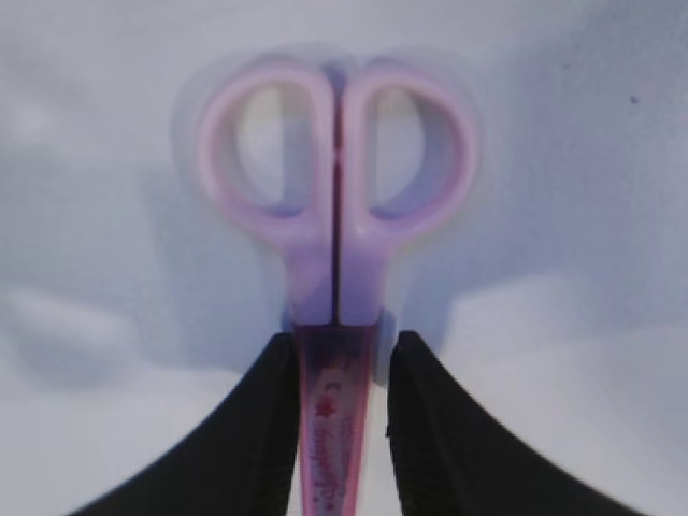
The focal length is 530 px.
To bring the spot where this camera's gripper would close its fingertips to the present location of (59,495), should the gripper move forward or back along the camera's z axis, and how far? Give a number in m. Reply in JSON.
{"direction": "forward", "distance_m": 0.023}

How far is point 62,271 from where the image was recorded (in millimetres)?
116

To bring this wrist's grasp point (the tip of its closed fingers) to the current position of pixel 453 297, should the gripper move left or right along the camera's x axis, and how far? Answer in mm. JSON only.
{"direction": "right", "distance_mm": 25}

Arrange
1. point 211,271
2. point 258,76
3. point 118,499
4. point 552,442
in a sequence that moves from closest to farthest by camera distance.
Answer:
point 118,499 → point 258,76 → point 211,271 → point 552,442

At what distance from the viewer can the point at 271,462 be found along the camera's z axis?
82mm

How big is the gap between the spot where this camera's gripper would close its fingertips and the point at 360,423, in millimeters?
19

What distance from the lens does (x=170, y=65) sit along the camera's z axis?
9.9 cm

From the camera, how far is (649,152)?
10.6cm

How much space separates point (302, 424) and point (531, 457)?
6.3cm

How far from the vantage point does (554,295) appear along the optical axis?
12.0cm

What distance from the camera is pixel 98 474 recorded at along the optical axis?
0.141 m

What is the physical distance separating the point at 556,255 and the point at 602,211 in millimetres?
13

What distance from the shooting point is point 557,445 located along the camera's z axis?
0.455ft

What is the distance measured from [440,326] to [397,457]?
30 millimetres

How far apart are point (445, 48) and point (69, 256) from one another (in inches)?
3.50

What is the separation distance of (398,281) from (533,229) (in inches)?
1.22

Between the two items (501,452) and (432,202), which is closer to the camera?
(501,452)

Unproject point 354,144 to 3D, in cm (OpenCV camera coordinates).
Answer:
(0.1, -1.8, 9.9)

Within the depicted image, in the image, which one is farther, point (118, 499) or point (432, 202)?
point (432, 202)

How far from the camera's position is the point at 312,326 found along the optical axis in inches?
4.50

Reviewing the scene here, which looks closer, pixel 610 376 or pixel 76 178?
pixel 76 178

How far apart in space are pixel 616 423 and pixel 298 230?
0.319ft

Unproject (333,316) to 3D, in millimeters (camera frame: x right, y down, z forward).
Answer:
(-3, 17, 115)

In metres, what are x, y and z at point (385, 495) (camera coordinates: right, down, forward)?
(0.011, 0.070, 0.146)

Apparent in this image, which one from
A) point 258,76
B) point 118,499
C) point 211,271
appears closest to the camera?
point 118,499

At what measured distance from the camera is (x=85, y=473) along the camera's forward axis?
0.141m

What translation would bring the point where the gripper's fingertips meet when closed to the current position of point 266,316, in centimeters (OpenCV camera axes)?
(-1.7, -0.7, 0.0)
